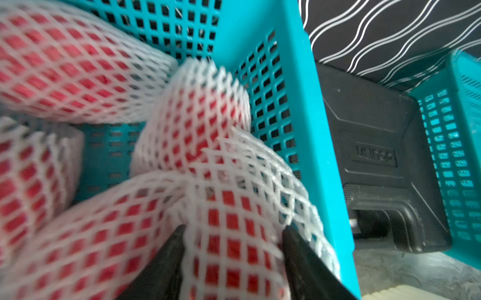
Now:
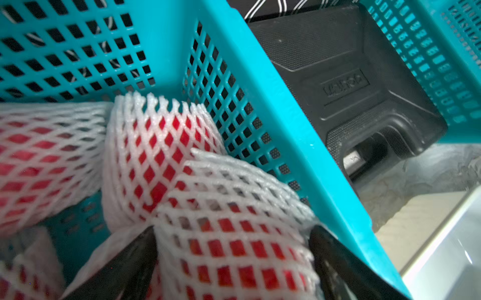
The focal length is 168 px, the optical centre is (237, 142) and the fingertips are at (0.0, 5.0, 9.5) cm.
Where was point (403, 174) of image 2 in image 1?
[400, 259]
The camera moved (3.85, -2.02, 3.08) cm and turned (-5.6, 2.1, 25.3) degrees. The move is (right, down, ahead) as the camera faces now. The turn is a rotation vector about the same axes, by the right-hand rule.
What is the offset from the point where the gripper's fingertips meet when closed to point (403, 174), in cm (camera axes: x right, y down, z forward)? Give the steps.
Same point in image 1: (400, 259)
Lens distortion: small, but non-square pixels can throw off triangulation
Depth by eye ≈ 23.4 cm
Right of the camera ≈ 23.2 cm
Down from the camera ≈ 4.2 cm
From the fingertips = (right, down, depth) - fingertips = (23.2, 4.2, 23.4) - (0.0, 5.0, 9.5) = (23.2, -0.8, 13.9) cm
Between the fingers? no
